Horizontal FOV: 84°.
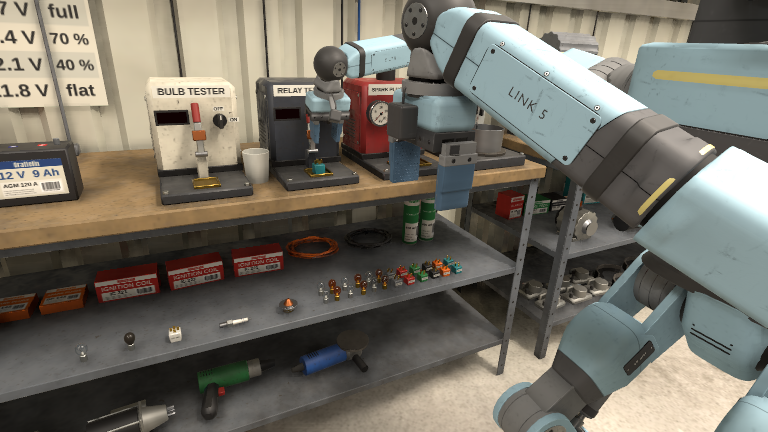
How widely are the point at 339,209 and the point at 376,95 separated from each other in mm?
362

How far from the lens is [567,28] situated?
2.059 metres

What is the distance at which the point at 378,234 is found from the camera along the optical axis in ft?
5.803

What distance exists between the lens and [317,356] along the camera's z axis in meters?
1.447

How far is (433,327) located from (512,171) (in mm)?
730

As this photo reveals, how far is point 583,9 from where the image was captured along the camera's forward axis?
2.041 m

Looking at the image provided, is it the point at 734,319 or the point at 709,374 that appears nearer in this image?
the point at 734,319

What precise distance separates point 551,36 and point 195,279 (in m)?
1.605

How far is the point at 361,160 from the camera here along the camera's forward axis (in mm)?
1302

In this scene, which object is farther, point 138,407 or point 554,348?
point 554,348

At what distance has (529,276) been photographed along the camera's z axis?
7.023ft

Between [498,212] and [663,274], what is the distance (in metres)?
1.143

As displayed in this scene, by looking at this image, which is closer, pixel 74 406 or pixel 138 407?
pixel 138 407

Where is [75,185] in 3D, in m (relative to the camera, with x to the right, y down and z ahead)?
(-0.688, -0.068, 0.952)

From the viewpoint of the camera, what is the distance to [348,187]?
112.5 cm

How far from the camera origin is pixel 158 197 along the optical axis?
1.002 m

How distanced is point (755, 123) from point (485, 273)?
3.243 ft

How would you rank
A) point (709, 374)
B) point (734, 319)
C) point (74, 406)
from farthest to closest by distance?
point (709, 374), point (74, 406), point (734, 319)

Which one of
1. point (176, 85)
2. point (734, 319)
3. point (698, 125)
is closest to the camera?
point (698, 125)

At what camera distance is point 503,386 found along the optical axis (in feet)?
5.526

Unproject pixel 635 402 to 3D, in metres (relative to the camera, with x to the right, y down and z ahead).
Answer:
(0.962, 0.714, 1.634)

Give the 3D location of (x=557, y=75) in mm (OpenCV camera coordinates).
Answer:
(135, -110, 334)

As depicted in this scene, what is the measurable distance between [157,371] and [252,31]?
119.5cm
